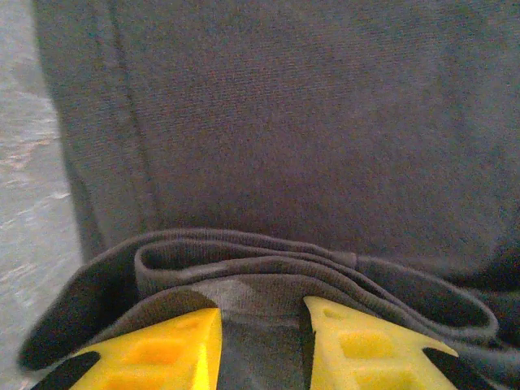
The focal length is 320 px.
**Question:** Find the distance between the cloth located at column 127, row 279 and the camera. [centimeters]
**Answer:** 9.9 cm

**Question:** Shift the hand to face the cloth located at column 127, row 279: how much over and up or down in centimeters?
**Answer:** left: 4.2 cm, up: 0.5 cm

